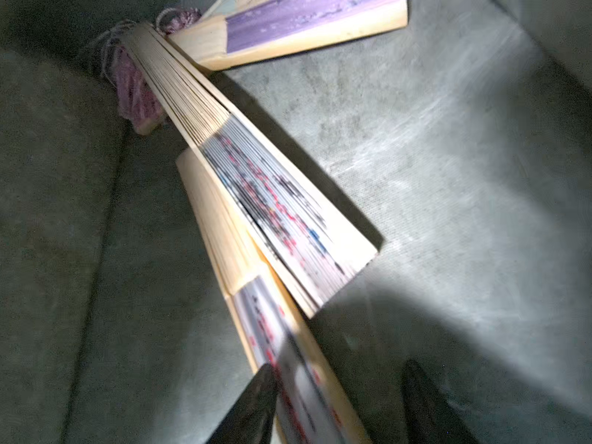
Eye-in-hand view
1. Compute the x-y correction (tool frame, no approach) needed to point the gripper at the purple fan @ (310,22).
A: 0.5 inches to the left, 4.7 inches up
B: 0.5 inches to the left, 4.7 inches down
A
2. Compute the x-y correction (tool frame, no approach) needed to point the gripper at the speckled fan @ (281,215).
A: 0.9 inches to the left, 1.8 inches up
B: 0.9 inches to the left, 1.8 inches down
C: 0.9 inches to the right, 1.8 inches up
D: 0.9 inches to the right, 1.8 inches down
A
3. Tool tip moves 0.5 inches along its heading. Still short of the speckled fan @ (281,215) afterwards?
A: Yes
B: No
A
